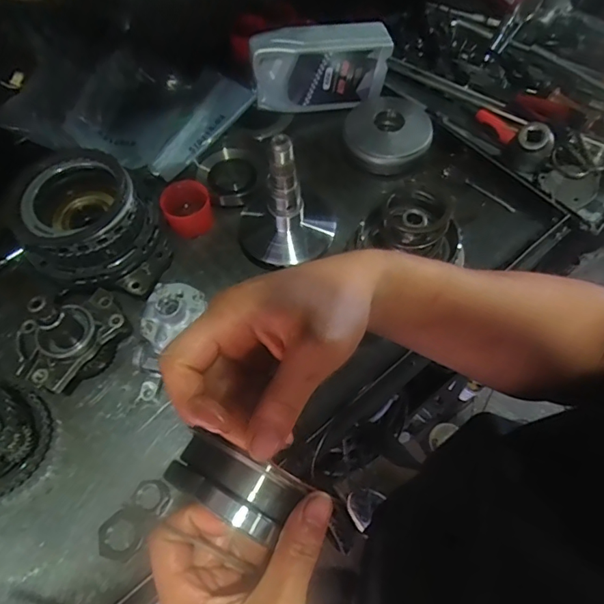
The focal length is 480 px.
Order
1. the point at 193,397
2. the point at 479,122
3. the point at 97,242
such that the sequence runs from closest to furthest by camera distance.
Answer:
the point at 193,397
the point at 97,242
the point at 479,122

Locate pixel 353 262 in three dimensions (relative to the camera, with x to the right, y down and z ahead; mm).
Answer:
(31, -24, 291)

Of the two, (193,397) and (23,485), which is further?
(23,485)

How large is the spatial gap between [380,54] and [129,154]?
41.0 cm

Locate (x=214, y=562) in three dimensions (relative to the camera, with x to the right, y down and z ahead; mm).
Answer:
(-50, 149, 277)

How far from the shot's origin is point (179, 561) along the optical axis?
0.260 m

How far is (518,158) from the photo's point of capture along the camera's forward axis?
2.393 feet

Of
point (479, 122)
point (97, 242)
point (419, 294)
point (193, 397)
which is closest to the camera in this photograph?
point (193, 397)

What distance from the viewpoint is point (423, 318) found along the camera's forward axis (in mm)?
328

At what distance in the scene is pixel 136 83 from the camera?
2.560 feet

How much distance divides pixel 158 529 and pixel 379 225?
1.304ft

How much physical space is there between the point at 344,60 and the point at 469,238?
0.324 meters

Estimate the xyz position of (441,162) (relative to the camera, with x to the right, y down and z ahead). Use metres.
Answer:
(0.204, -0.204, 0.709)

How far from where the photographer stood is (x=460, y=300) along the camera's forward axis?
0.323 metres

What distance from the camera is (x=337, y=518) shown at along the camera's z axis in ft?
2.060

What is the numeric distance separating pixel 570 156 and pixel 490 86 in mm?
185

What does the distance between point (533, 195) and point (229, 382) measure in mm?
578

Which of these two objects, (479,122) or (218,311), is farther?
(479,122)

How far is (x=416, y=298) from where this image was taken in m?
0.317

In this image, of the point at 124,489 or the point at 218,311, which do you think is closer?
the point at 218,311

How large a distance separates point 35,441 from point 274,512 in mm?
378

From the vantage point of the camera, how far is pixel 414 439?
1343 millimetres

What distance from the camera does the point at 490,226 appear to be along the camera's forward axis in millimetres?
681
